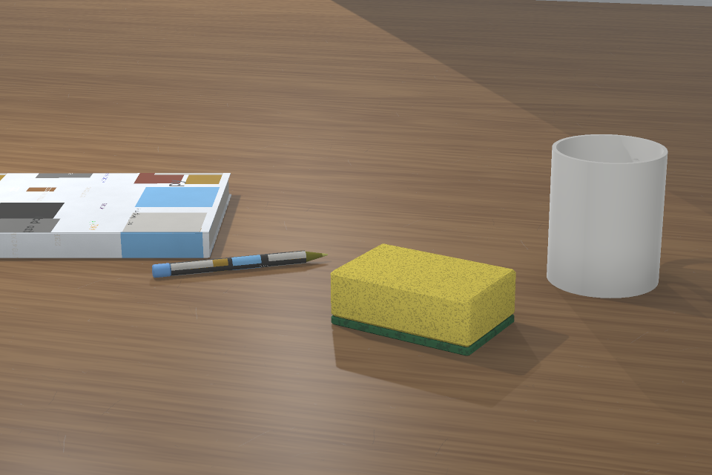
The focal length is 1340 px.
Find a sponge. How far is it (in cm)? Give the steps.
Position in the image: (423, 298)
Opposite edges: (331, 281), (513, 317)
Size in the image = sqrt((513 - 331)^2 + (317 - 281)^2) = 186 px
Real size ≈ 13.1 cm
Distance = focal length * real size / size in the image = 1340 * 13.1 / 186 = 94.4 cm
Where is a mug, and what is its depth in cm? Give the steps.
Position in the image: (606, 214)
Opposite edges: (549, 213), (662, 218)
Size in the image = sqrt((662 - 549)^2 + (218 - 213)^2) = 113 px
Real size ≈ 8.2 cm
Distance = focal length * real size / size in the image = 1340 * 8.2 / 113 = 97.2 cm
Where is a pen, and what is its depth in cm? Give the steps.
Position in the image: (233, 263)
Opposite edges: (152, 271), (327, 254)
Size in the image = sqrt((327 - 152)^2 + (271 - 254)^2) = 176 px
Real size ≈ 13.9 cm
Distance = focal length * real size / size in the image = 1340 * 13.9 / 176 = 105.8 cm
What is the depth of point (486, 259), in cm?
107.3
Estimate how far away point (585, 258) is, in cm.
98.7
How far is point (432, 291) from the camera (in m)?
0.898
